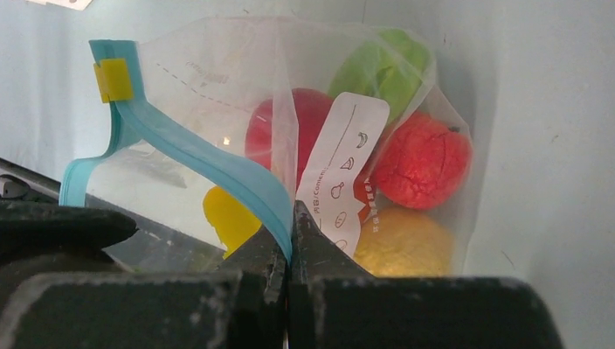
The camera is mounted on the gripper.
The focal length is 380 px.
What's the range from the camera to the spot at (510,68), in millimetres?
I'd estimate 274 mm.

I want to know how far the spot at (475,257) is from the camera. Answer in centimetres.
I'd say 29.5 cm.

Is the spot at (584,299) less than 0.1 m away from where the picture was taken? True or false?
False

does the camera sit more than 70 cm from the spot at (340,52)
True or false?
False

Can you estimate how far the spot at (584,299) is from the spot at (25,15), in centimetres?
The distance is about 71.6 cm.

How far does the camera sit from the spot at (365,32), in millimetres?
The camera is 309 mm from the spot at (365,32).

